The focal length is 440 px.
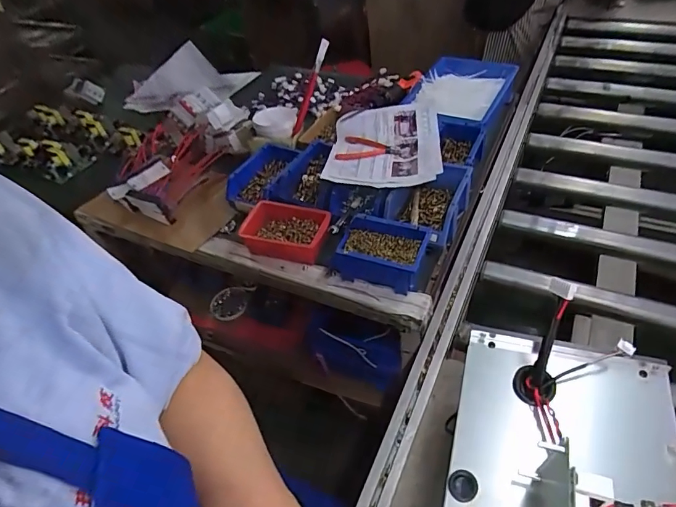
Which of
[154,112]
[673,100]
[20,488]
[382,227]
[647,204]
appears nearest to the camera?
[20,488]

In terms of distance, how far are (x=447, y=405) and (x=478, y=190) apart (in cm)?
47.5

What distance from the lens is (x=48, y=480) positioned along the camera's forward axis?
19.7 centimetres

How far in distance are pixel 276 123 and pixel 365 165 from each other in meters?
0.255

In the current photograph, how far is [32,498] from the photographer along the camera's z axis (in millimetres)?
191

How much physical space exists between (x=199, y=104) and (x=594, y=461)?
41.31 inches

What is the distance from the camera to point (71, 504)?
203mm

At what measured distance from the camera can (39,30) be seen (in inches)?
65.54

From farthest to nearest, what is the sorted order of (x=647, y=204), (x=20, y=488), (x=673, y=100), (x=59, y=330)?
(x=673, y=100), (x=647, y=204), (x=59, y=330), (x=20, y=488)

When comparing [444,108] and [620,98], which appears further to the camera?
[620,98]

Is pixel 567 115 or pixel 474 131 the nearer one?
pixel 474 131

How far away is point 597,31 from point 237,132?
1.198 metres

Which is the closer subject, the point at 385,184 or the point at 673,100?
the point at 385,184

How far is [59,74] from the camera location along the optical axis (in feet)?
5.724

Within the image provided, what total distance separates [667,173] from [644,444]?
787 millimetres

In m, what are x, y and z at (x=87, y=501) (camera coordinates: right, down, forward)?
(-0.111, 0.110, 0.209)

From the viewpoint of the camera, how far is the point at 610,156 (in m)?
0.989

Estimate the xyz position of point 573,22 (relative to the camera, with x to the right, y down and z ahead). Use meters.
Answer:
(0.771, -0.757, 1.389)

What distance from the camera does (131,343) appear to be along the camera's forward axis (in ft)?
0.947

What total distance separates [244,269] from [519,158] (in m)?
0.709

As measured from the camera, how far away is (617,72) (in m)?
1.213

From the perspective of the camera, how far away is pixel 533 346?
46.0 centimetres

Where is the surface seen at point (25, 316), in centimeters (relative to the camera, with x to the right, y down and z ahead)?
(-13.9, 2.8, 21.2)
